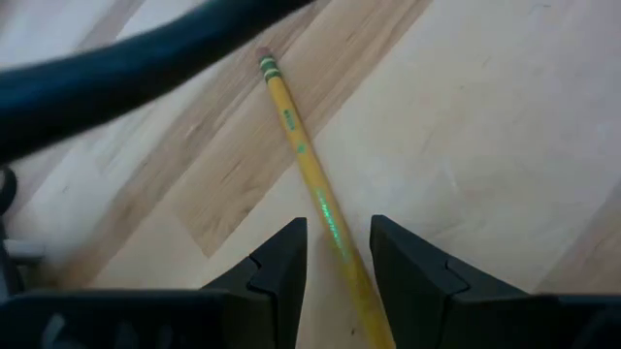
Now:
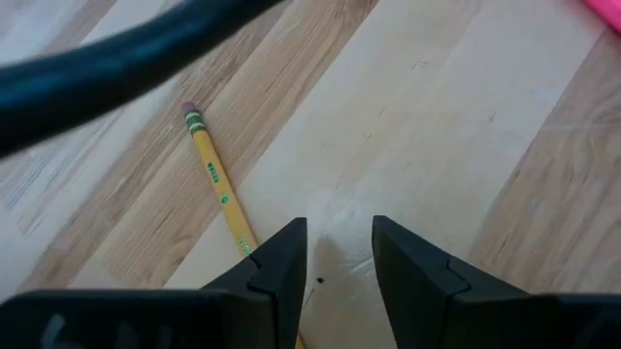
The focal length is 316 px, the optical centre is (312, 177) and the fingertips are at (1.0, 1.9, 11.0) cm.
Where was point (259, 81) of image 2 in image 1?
[342, 27]
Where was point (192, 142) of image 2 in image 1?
[266, 88]
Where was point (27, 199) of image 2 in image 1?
[104, 140]
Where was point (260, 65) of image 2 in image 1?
[343, 9]
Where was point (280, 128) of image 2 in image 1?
[363, 79]
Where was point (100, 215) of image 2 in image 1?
[170, 161]
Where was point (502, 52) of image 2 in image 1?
out of view
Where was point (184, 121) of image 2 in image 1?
[259, 68]
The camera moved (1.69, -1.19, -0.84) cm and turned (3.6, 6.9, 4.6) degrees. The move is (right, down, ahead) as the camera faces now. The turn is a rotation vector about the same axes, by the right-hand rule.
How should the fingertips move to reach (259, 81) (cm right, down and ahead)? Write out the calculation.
Match in image 1: (342, 27)
Lens distortion: small
Corrected for the turn = (342, 27) rotated by (-3.6, -6.9, -4.6) degrees = (293, 51)
Parallax in x = 293 - 259 = 34 px
Pixels from centre = 293 - 312 = -19 px
Depth = (focal length * move right - pixels from centre * move ahead) / parallax = (316 * 1.69 - (-19) * (-0.84)) / 34 = (534.04 - 15.96) / 34 = 518.08 / 34 = 15.2 cm
Right of the camera = (x - centre x) * depth / focal length = (259 - 312) * 15.2 / 316 = -2.5 cm
Down from the camera = (y - centre y) * depth / focal length = (81 - 177) * 15.2 / 316 = -4.6 cm
From the fingertips = (right, down, depth) - fingertips = (-2.5, -4.6, 15.2) - (1.0, 1.9, 11.0) = (-3.5, -6.5, 4.2) cm
Between the fingers? no
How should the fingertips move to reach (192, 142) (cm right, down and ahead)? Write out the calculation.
Match in image 1: (266, 88)
Lens distortion: small
Corrected for the turn = (266, 88) rotated by (-3.6, -6.9, -4.6) degrees = (221, 113)
Parallax in x = 221 - 192 = 29 px
Pixels from centre = 221 - 312 = -91 px
Depth = (focal length * move right - pixels from centre * move ahead) / parallax = (316 * 1.69 - (-91) * (-0.84)) / 29 = (534.04 - 76.44) / 29 = 457.6 / 29 = 15.8 cm
Right of the camera = (x - centre x) * depth / focal length = (192 - 312) * 15.8 / 316 = -6.0 cm
Down from the camera = (y - centre y) * depth / focal length = (142 - 177) * 15.8 / 316 = -1.8 cm
From the fingertips = (right, down, depth) - fingertips = (-6.0, -1.8, 15.8) - (1.0, 1.9, 11.0) = (-7.0, -3.7, 4.8) cm
Between the fingers? no
